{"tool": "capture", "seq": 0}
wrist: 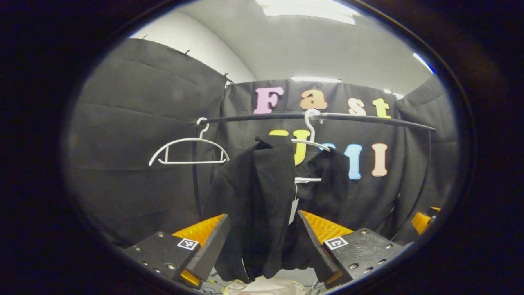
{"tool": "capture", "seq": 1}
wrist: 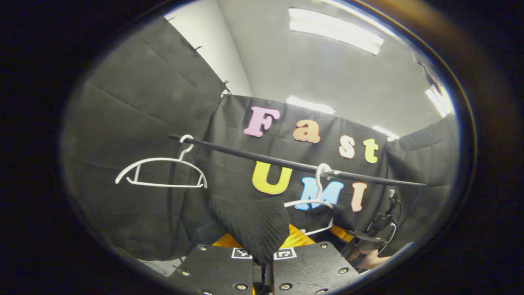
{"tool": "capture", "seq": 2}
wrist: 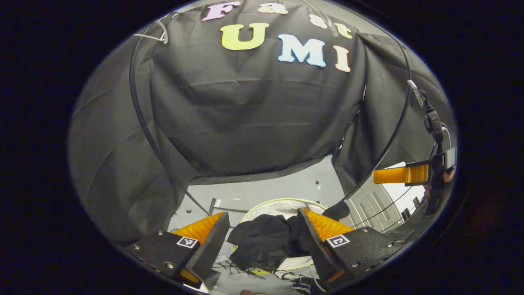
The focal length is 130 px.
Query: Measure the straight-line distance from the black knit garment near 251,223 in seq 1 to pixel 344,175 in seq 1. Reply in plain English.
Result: Taking depth into account, the black knit garment near 251,223 in seq 1 and pixel 344,175 in seq 1 are 28.8cm apart.
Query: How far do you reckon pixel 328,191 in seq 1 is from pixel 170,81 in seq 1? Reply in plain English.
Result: The real-world distance between pixel 328,191 in seq 1 and pixel 170,81 in seq 1 is approximately 167.4cm.
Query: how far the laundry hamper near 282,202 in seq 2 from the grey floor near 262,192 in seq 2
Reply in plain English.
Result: In the real scene, the laundry hamper near 282,202 in seq 2 and the grey floor near 262,192 in seq 2 are separated by 51.1cm, point to point.
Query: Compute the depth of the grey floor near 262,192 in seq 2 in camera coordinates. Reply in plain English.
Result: Along the camera's viewing axis, the grey floor near 262,192 in seq 2 is 105.1cm out.
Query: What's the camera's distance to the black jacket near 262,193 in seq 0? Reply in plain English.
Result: The estimated depth of the black jacket near 262,193 in seq 0 from the camera is 21.9cm.
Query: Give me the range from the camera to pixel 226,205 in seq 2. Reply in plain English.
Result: The picture puts pixel 226,205 in seq 2 at a depth of 94.1cm.
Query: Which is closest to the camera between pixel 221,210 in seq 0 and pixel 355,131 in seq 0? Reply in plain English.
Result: Comparing how far pixel 221,210 in seq 0 and pixel 355,131 in seq 0 are from the camera, the nearer is pixel 221,210 in seq 0.
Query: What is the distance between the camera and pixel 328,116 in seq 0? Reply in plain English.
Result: Measured from the camera, pixel 328,116 in seq 0 is 31.8cm away.
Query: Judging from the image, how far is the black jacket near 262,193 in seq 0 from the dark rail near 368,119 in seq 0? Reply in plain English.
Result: The direct distance between the black jacket near 262,193 in seq 0 and the dark rail near 368,119 in seq 0 works out to 34.3cm.
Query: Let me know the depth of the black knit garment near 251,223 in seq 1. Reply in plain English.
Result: Measured from the camera, the black knit garment near 251,223 in seq 1 is 7.9cm away.
